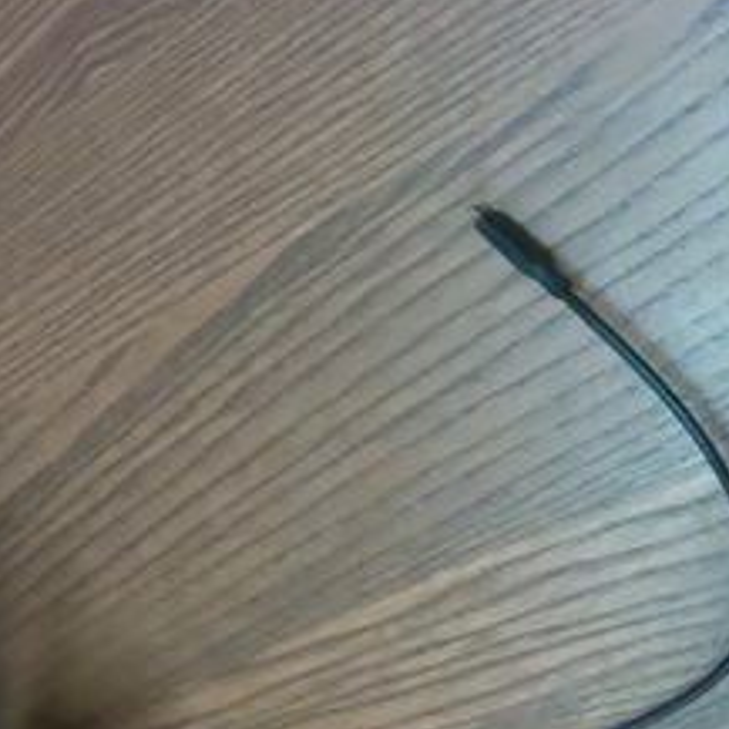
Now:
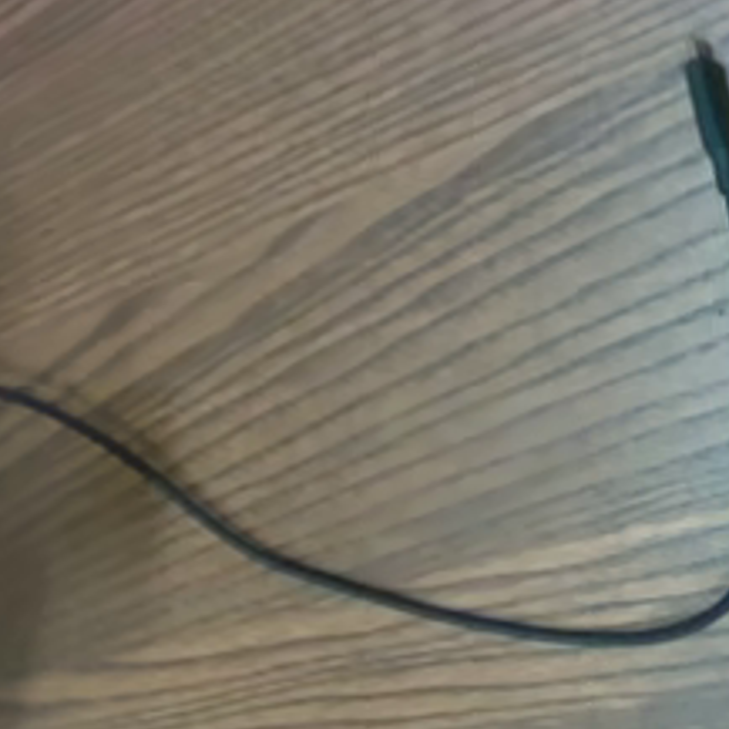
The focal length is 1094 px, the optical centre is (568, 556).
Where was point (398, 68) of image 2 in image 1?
[176, 212]
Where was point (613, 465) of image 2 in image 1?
[411, 523]
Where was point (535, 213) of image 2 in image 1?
[310, 317]
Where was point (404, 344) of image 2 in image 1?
[219, 445]
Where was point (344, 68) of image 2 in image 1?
[131, 217]
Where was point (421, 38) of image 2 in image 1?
[192, 184]
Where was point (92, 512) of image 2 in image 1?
out of view
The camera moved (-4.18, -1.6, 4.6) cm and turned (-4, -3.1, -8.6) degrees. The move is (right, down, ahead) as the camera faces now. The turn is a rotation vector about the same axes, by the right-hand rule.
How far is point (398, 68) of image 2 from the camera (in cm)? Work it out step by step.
In image 1: (176, 212)
Lens distortion: small
With the camera's turn undone = (176, 212) rotated by (4, 3.1, 8.6) degrees = (294, 81)
Parallax in x = 294 - 398 = -104 px
Pixels from centre = 294 - 568 = -274 px
Depth = (focal length × move right - pixels from centre × move ahead) / parallax = (1094 × (-4.18) - (-274) × 4.6) / (-104) = (-4572.92 - (-1260.4)) / (-104) = -3312.52 / (-104) = 31.9 cm
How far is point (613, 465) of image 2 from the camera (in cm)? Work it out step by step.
In image 1: (411, 523)
Lens distortion: small
With the camera's turn undone = (411, 523) rotated by (4, 3.1, 8.6) degrees = (483, 428)
Parallax in x = 483 - 613 = -130 px
Pixels from centre = 483 - 568 = -85 px
Depth = (focal length × move right - pixels from centre × move ahead) / parallax = (1094 × (-4.18) - (-85) × 4.6) / (-130) = (-4572.92 - (-391)) / (-130) = -4181.92 / (-130) = 32.2 cm
